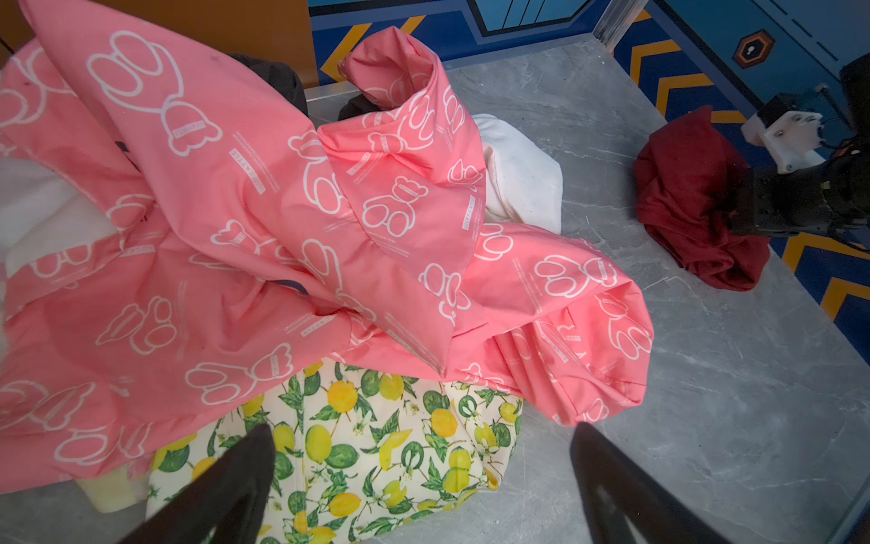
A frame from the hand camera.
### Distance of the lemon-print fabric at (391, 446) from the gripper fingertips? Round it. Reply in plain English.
Distance from the fingertips to the lemon-print fabric at (391, 446): 17 cm.

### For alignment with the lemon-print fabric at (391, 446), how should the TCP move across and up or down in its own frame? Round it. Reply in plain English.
You'd move 3 cm left and 14 cm down.

